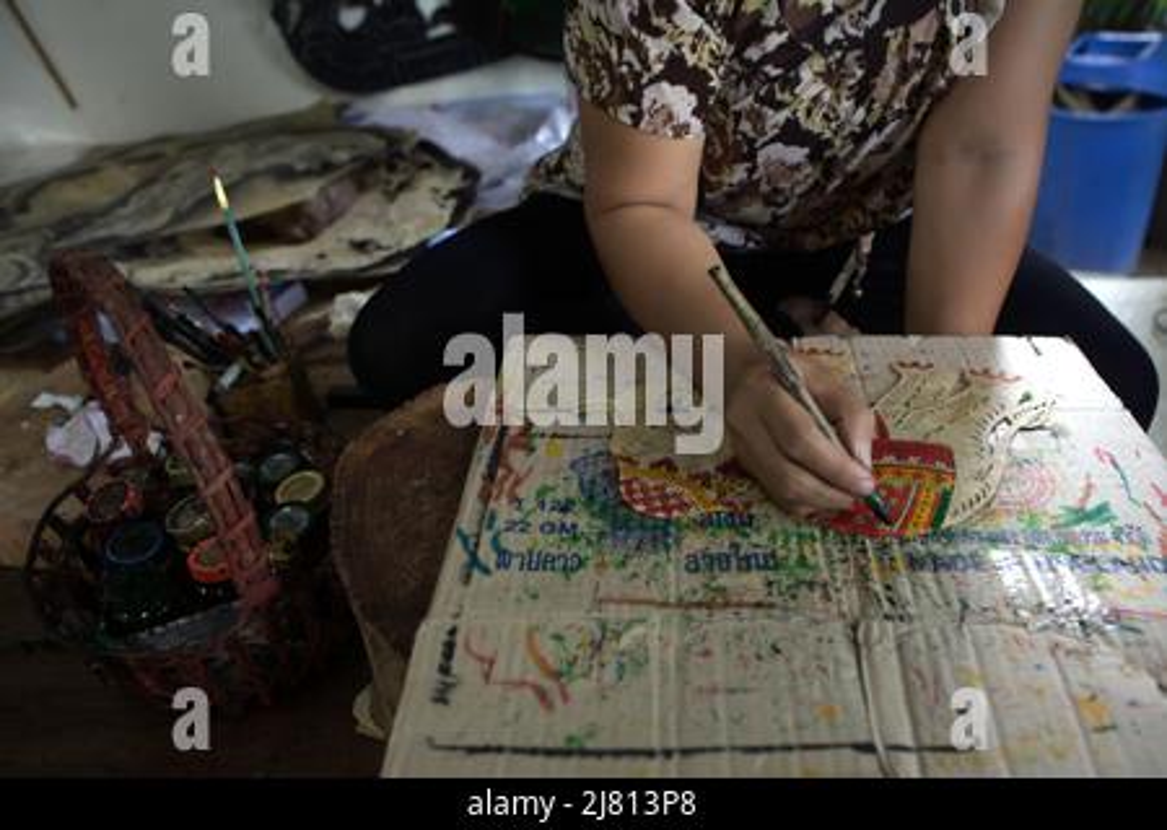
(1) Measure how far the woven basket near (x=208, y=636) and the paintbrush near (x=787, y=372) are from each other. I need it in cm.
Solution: Just about 50.8 centimeters.
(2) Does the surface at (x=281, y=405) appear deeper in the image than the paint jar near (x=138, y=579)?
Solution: Yes.
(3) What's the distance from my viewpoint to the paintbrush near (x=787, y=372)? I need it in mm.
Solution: Its depth is about 659 millimeters.
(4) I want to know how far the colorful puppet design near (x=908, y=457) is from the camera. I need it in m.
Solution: Somewhere near 0.684 meters.
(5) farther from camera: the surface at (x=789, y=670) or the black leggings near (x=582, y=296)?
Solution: The black leggings near (x=582, y=296) is the more distant one.
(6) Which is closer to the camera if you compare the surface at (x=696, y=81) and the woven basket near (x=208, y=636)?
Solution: It looks like the surface at (x=696, y=81) is nearer.
